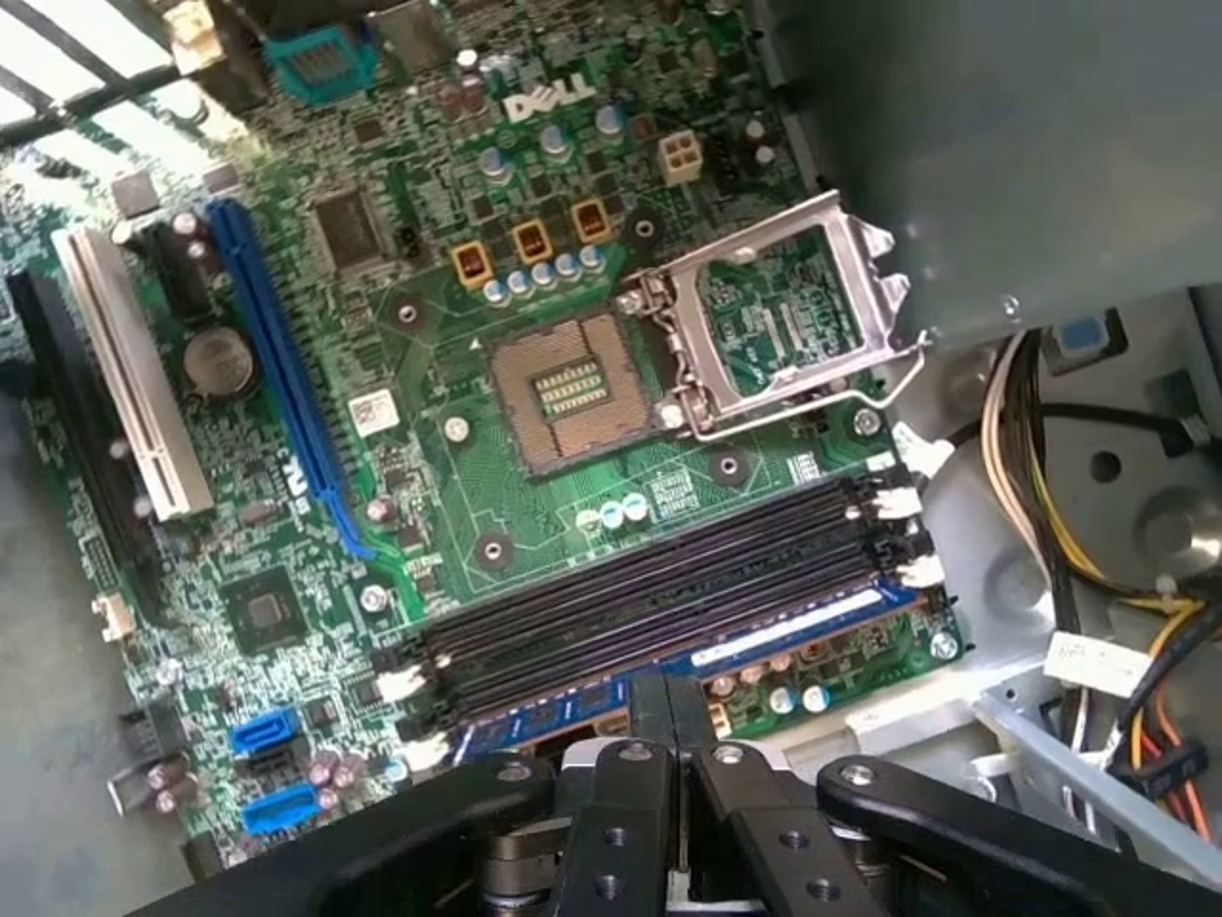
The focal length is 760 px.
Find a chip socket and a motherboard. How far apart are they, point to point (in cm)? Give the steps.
Chip socket: at (569, 390), depth ≈ 22.6 cm
Motherboard: at (422, 453), depth ≈ 22.7 cm
Gap in the image plane ≈ 4.8 cm
Depth gap = 22.7 - 22.6 = 0.1 cm
Total distance = sqrt(gap in the image plane^2 + depth gap^2) = sqrt(4.8^2 + 0.1^2) = 4.8 cm
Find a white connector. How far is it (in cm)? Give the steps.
Position in the image: (680, 153)
Opposite edges: (676, 132), (686, 183)
Apparent size = sqrt((686 - 676)^2 + (183 - 132)^2) = 52 px
Actual size ≈ 1.4 cm
Depth = focal length * actual size / apparent size = 760 * 1.4 / 52 = 20.5 cm
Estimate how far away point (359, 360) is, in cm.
22.6
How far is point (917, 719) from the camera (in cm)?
23.5
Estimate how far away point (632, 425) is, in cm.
22.5
